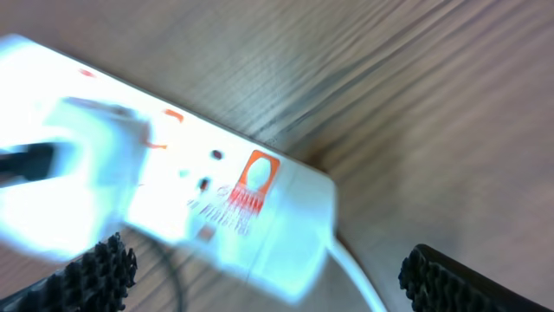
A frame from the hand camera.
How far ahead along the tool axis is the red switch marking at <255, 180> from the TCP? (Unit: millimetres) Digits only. 63
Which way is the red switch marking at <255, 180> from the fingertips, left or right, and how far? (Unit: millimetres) left: 11
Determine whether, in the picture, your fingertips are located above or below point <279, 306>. above
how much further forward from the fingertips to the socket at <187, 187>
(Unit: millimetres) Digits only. 61
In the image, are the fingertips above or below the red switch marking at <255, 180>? below
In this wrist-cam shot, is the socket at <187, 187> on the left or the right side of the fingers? left
